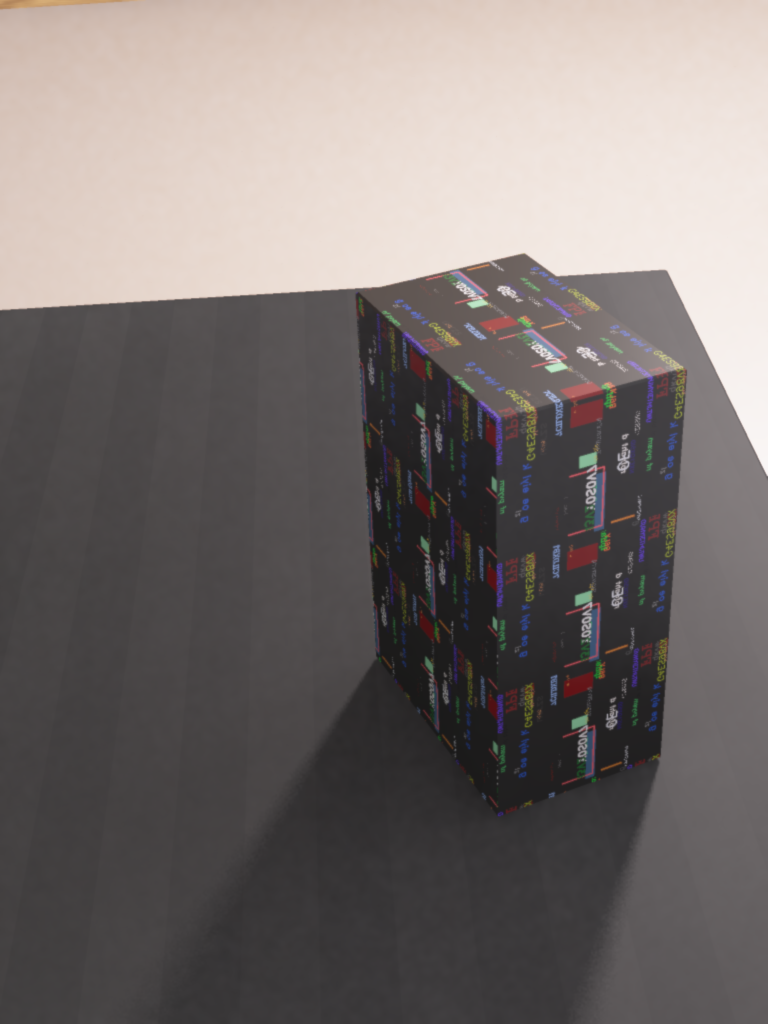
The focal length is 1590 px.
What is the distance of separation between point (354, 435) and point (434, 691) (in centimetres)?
23.0

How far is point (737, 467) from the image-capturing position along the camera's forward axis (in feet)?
2.450

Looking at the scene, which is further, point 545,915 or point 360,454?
point 360,454

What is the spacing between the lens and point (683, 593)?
665 mm

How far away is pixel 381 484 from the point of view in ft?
1.896

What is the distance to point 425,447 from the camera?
529 millimetres

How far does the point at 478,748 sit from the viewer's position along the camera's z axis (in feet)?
1.829

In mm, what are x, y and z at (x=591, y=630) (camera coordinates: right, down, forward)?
(69, 40, 532)

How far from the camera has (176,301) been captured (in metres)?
0.926

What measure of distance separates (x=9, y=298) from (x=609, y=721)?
1977 mm

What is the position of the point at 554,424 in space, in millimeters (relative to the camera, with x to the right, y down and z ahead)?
(52, -26, 482)

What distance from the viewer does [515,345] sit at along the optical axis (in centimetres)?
51.1

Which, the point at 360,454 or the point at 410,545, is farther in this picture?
the point at 360,454

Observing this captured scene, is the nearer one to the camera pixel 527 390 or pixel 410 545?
pixel 527 390

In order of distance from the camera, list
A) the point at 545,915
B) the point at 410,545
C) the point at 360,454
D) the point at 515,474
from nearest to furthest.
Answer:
1. the point at 515,474
2. the point at 545,915
3. the point at 410,545
4. the point at 360,454

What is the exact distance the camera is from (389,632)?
2.014 ft

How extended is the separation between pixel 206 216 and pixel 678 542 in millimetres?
2036

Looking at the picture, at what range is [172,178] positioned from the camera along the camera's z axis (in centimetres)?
277.7

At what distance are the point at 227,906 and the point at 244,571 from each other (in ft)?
0.638

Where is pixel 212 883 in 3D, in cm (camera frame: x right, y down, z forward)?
(-5.8, 12.5, 53.8)

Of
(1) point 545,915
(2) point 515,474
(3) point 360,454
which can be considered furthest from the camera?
(3) point 360,454

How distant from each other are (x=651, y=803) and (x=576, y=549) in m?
0.109

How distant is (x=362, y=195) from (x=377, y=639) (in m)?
2.125
